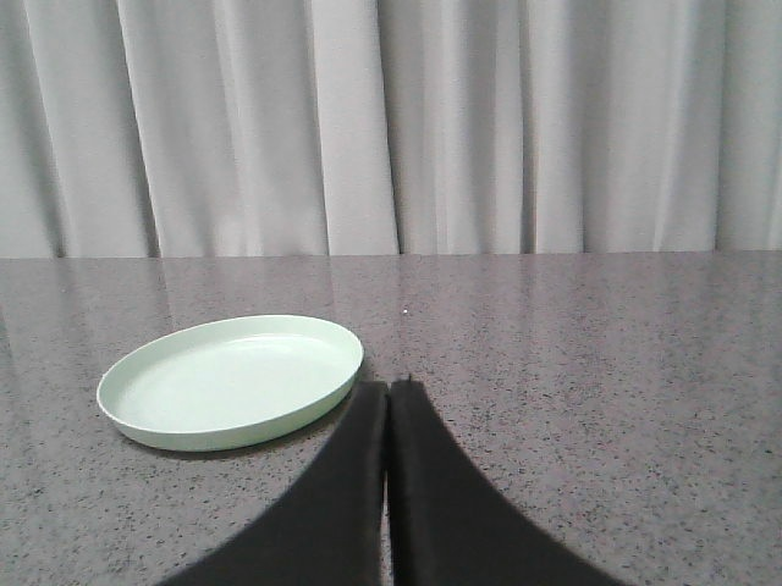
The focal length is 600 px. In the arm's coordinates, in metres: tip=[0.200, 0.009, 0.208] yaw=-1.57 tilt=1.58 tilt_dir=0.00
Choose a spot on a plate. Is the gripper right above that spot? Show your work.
Plate: pixel (230, 380)
Spot straight below the gripper: (394, 555)
Offset right in the picture ≈ -0.122 m
Offset up in the picture ≈ 0.298 m
Picture right, in the arm's axes = (cos(yaw), sin(yaw)) = (cos(-1.57), sin(-1.57)) = (0.001, -1.000)
Picture up, in the arm's axes = (-sin(yaw), cos(yaw)) = (1.000, 0.001)
Move = offset right · picture right + offset up · picture up = -0.122 · (0.001, -1.000) + 0.298 · (1.000, 0.001) = (0.298, 0.122) m
New position = tip + move = (0.200, 0.009) + (0.298, 0.122) = (0.498, 0.131) m
Distance to move = √(0.298² + 0.122²) = 0.322 m
Lined up (within 0.02 m)? 0.322 ≥ 0.02, so no
